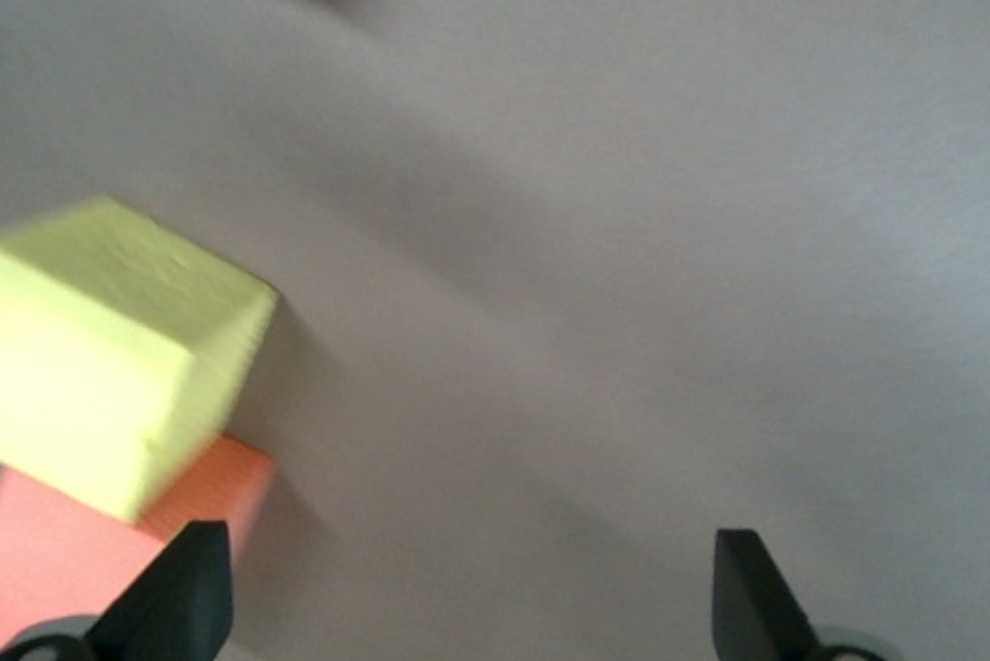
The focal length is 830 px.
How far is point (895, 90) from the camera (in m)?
0.237
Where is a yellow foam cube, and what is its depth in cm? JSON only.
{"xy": [100, 341], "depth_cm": 21.5}
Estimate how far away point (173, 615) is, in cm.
12.6
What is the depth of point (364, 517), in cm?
28.8
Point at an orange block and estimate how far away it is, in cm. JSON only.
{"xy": [47, 557], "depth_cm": 23.6}
